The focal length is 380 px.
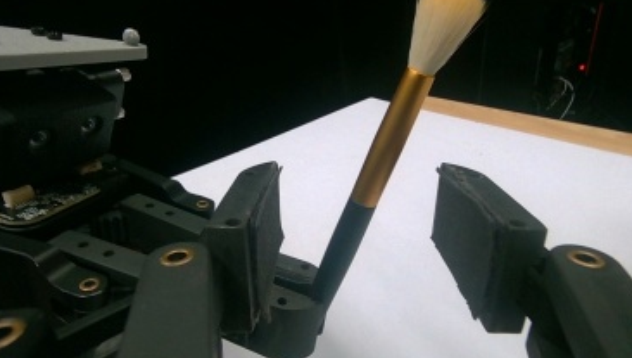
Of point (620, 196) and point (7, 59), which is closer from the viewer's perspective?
point (7, 59)

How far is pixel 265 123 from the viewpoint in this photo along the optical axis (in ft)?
4.13

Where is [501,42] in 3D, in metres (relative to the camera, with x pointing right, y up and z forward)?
(0.645, 0.474, 1.281)

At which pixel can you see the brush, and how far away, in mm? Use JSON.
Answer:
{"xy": [379, 161], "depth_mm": 90}

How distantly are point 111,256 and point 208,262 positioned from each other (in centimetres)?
7.2

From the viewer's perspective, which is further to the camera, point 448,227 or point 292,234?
point 292,234

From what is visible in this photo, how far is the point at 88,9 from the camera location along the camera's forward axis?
0.85 metres

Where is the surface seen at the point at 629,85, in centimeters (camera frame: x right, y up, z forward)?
(117.6, 35.0, 136.1)

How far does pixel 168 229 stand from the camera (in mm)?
150

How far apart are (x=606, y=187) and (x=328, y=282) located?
316 mm

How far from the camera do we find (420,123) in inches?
19.52

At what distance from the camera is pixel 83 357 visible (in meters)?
0.07

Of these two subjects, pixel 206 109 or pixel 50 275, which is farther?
pixel 206 109

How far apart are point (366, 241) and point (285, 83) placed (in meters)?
1.05

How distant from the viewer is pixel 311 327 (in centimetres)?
11.3

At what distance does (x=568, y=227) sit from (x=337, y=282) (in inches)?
9.79

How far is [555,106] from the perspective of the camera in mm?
1627

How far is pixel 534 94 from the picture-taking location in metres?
1.48
